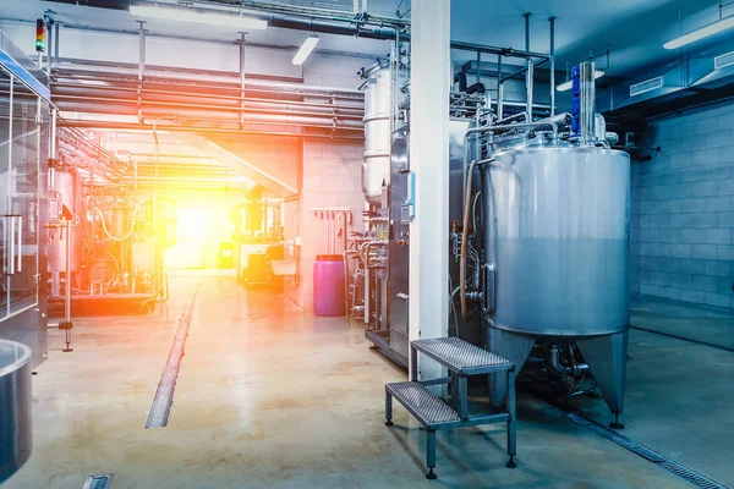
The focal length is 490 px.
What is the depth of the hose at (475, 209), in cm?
380.1
